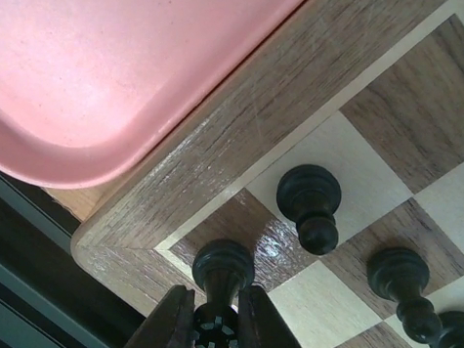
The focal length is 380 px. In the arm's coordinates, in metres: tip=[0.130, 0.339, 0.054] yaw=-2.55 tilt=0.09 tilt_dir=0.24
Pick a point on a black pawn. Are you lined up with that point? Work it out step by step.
Black pawn: pixel (309, 191)
Spot straight below the gripper: (219, 307)
Error right in the picture ≈ 0.020 m
Error up in the picture ≈ 0.029 m
Picture right, in the arm's axes = (cos(yaw), sin(yaw)) = (cos(-2.55), sin(-2.55)) = (-0.830, -0.558)
Picture up, in the arm's axes = (-sin(yaw), cos(yaw)) = (0.558, -0.830)
Move = error right × picture right + error up × picture up = 0.020 × (-0.830, -0.558) + 0.029 × (0.558, -0.830) = (0.000, -0.035) m
New position = tip + move = (0.130, 0.339) + (0.000, -0.035) = (0.130, 0.304) m
Length of the move = √(0.000² + (-0.035)²) = 0.035 m
Lined up (within 0.02 m)? 0.035 ≥ 0.02, so no
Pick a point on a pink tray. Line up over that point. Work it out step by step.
Pink tray: pixel (60, 54)
Spot straight below the gripper: (219, 307)
Error right in the picture ≈ -0.051 m
Error up in the picture ≈ 0.056 m
Picture right, in the arm's axes = (cos(yaw), sin(yaw)) = (cos(-2.55), sin(-2.55)) = (-0.830, -0.558)
Picture up, in the arm's axes = (-sin(yaw), cos(yaw)) = (0.558, -0.830)
Move = error right × picture right + error up × picture up = -0.051 × (-0.830, -0.558) + 0.056 × (0.558, -0.830) = (0.074, -0.018) m
New position = tip + move = (0.130, 0.339) + (0.074, -0.018) = (0.204, 0.321) m
Length of the move = √(0.074² + (-0.018)²) = 0.076 m
Lined up to begin with (within 0.02 m)? 0.076 ≥ 0.02, so no
